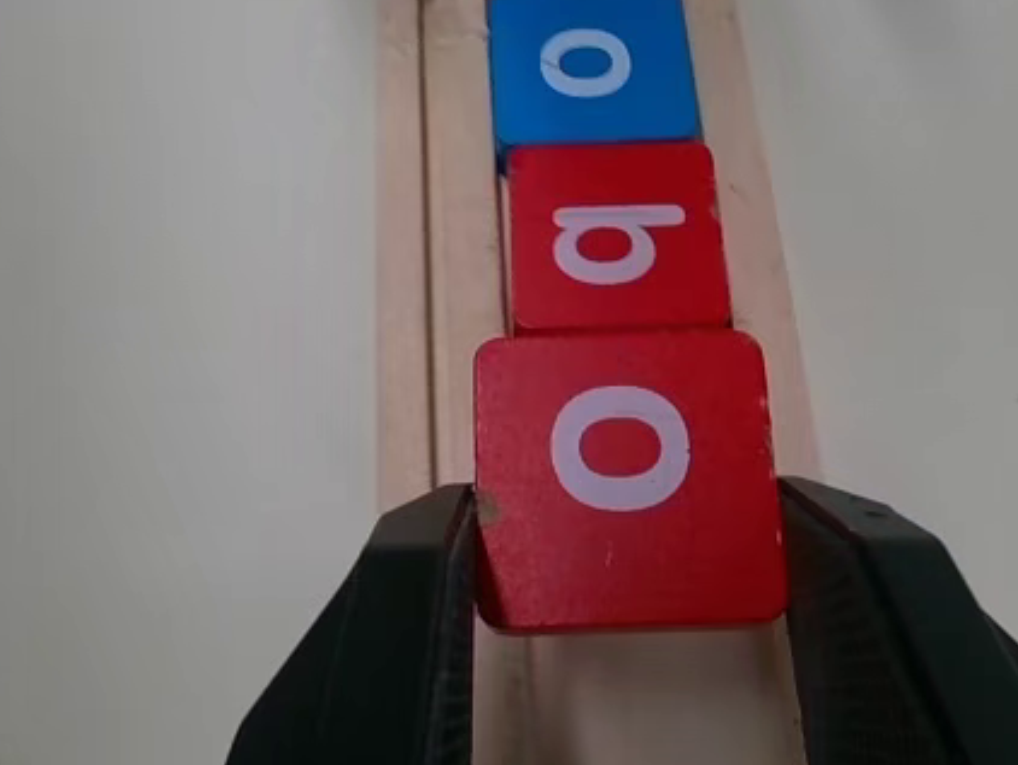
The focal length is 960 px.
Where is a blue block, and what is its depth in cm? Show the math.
Location: (592, 61)
Endpoints: (492, 74), (689, 56)
Span in pixels = sqrt((689 - 492)^2 + (74 - 56)^2) = 198 px
True span: about 2.9 cm
Depth = focal length * true span / span in pixels = 960 * 2.9 / 198 = 14.1 cm
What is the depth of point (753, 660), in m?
0.115
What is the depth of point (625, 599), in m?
0.091
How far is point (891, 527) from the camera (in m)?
0.082
